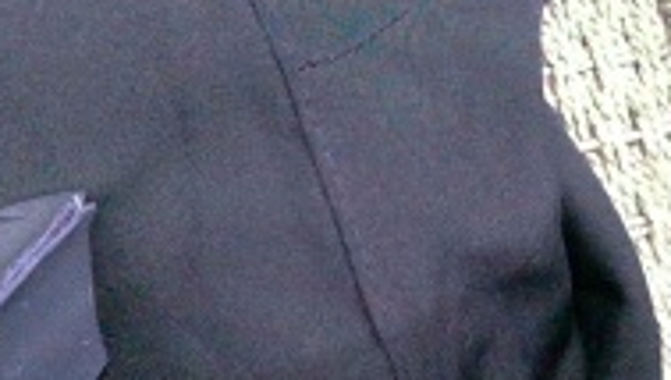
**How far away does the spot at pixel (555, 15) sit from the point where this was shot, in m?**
0.213 metres

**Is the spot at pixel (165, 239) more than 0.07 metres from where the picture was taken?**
yep

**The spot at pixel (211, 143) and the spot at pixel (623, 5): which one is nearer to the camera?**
the spot at pixel (211, 143)

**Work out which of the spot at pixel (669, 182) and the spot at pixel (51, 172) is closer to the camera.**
the spot at pixel (51, 172)

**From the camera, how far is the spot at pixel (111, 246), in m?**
0.102 metres

